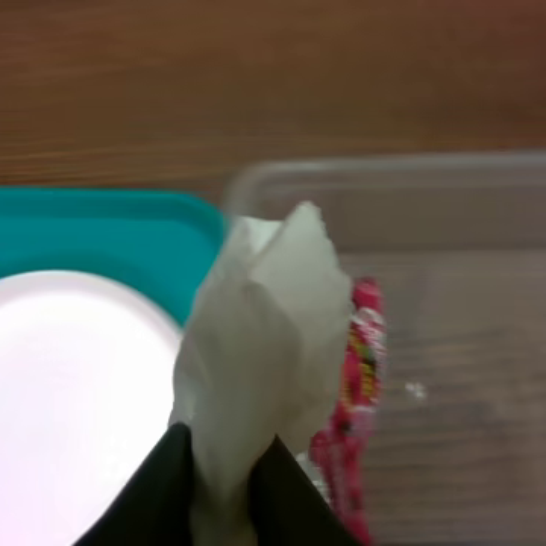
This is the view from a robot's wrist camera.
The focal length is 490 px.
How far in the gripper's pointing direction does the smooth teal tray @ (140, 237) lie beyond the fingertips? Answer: about 21.2 cm
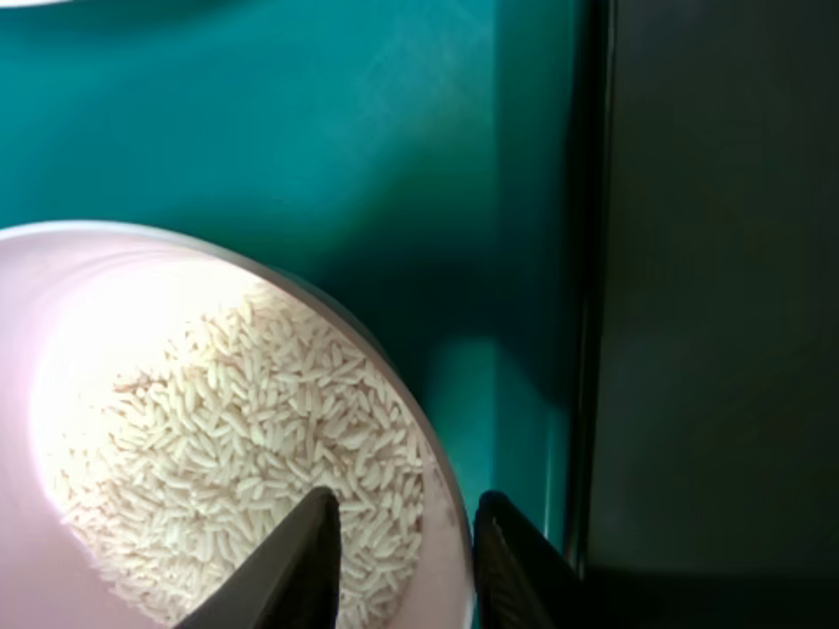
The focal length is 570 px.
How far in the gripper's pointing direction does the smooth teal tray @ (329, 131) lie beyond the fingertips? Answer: about 6.0 cm
